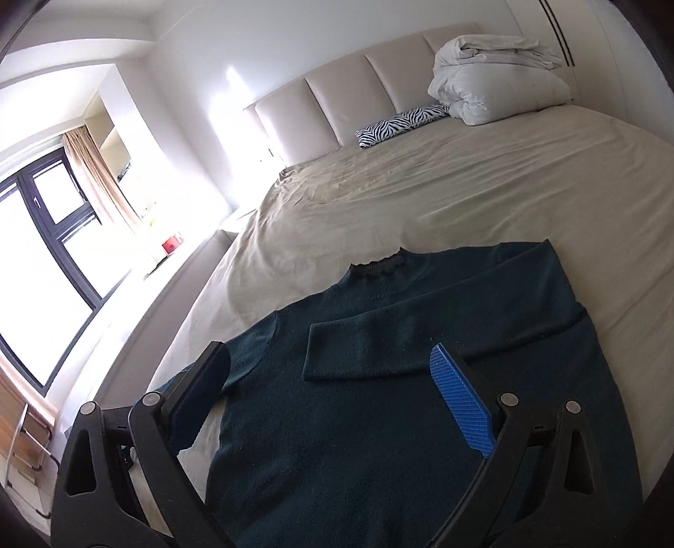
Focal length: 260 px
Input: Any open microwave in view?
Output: no
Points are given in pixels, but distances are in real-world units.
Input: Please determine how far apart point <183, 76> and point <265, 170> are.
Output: 1.24 meters
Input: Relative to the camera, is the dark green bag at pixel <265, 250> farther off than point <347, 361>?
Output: I don't see any dark green bag in this image.
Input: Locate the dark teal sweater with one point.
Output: <421, 421>
